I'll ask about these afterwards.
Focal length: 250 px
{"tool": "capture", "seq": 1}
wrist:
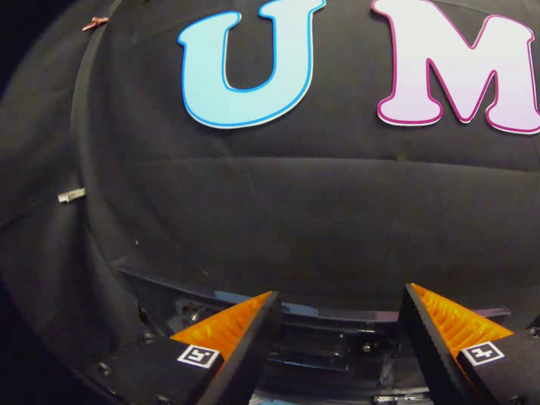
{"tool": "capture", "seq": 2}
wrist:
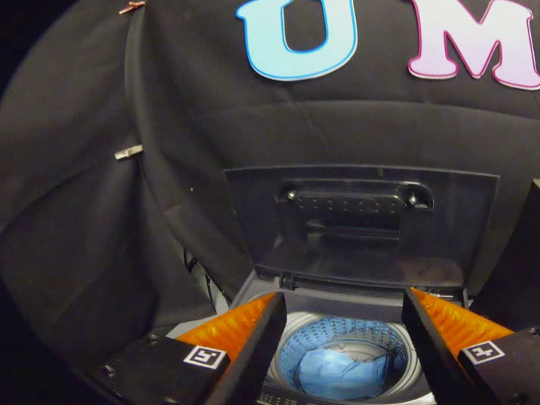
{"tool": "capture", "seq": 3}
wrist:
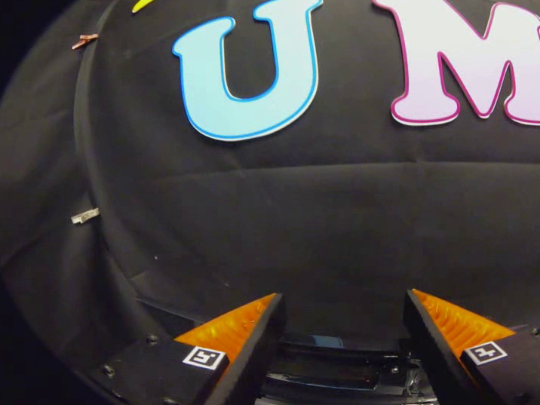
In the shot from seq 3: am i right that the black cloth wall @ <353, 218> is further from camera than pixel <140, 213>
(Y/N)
N
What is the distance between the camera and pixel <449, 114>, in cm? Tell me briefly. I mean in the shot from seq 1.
Its depth is about 31.4 cm.
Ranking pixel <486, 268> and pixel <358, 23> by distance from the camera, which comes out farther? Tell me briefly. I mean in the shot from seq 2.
Pixel <486, 268>, I'd say.
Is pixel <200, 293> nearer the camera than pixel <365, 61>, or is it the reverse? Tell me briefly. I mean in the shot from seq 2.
Pixel <365, 61> is nearer the lens.
